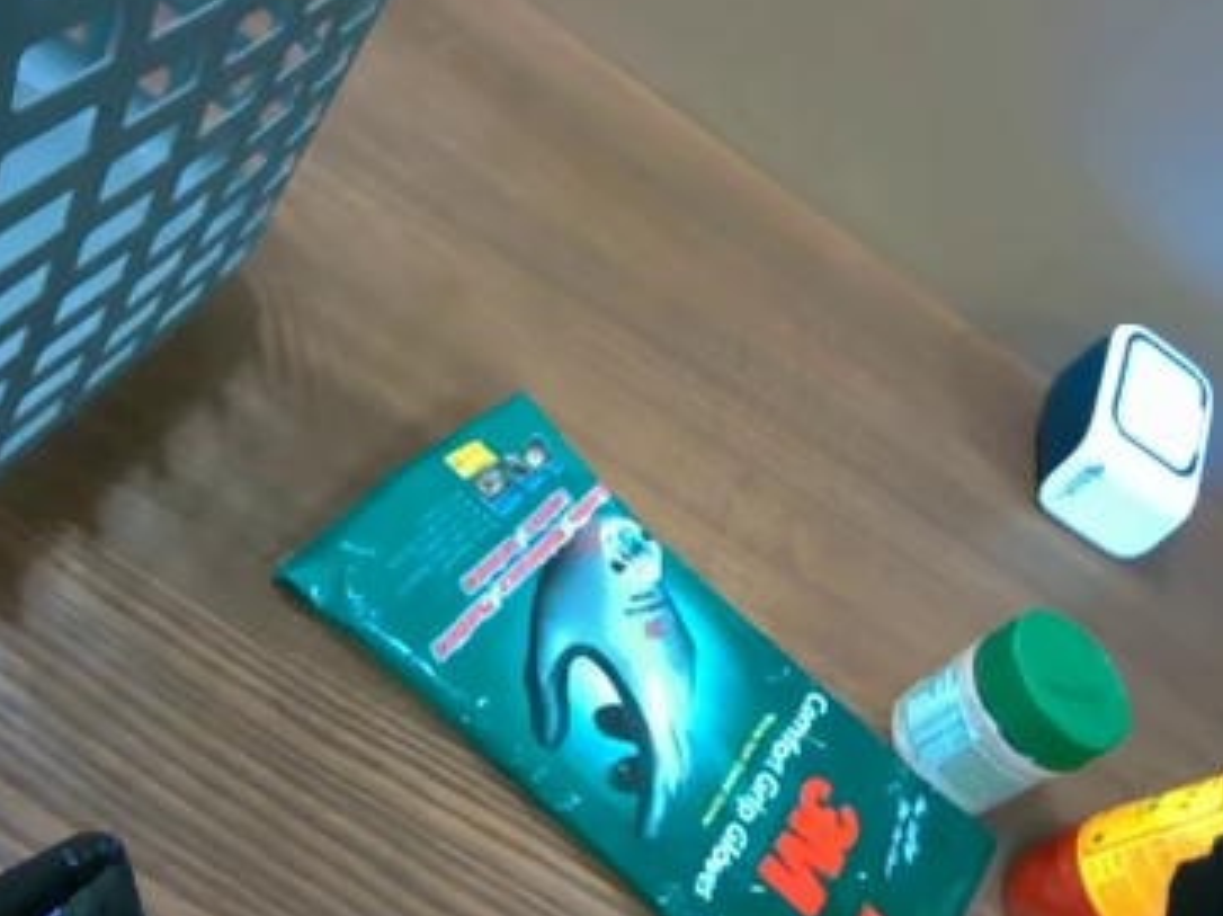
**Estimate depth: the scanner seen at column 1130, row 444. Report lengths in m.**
About 0.667 m.

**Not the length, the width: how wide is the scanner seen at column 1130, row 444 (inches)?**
About 4.3 in.

